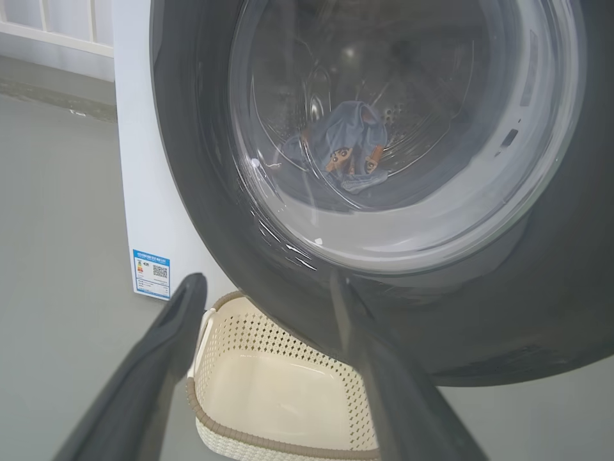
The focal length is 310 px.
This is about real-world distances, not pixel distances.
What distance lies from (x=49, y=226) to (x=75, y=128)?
45.0 cm

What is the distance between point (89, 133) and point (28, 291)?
23.50 inches

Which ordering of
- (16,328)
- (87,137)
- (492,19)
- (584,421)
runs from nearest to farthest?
(492,19), (16,328), (584,421), (87,137)

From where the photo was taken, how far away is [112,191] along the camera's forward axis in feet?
2.417

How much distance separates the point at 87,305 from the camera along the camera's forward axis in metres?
0.509

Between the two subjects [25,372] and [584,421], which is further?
[584,421]

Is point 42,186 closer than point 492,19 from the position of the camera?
No

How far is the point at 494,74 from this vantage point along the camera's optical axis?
0.341 meters

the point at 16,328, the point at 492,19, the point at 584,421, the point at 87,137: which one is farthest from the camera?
the point at 87,137

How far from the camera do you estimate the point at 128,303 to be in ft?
1.753

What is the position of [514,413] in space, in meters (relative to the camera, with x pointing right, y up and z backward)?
(0.368, -0.326, -0.578)

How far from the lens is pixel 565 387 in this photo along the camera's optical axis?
2.160ft

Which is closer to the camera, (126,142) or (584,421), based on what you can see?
(126,142)

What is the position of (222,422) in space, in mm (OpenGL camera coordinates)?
(-125, -285, -454)

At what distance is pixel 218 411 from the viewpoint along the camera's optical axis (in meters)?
0.464

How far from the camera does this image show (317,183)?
0.442m

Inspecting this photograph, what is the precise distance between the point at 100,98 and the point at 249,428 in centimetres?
99.6

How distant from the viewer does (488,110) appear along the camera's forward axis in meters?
0.364

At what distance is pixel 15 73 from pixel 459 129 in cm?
127.8

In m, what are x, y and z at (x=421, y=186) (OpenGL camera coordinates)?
(0.149, 0.057, -0.418)

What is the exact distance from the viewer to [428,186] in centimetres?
41.4

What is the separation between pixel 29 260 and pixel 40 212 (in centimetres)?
14.9

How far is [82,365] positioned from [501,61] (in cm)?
66.9
